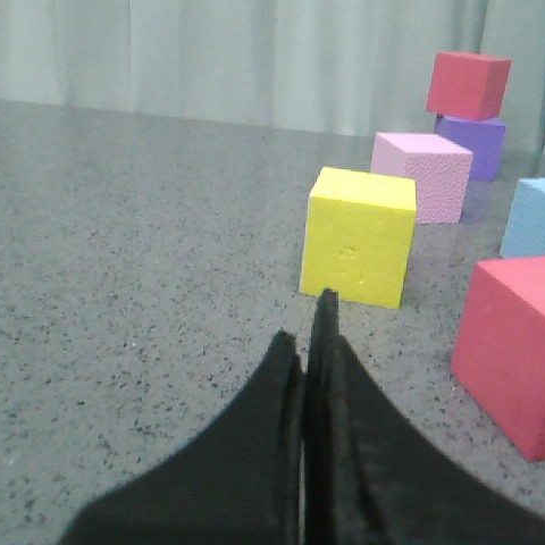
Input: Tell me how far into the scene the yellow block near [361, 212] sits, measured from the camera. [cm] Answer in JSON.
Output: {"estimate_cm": 30.6}
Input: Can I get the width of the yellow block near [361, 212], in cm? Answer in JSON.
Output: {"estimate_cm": 5.9}
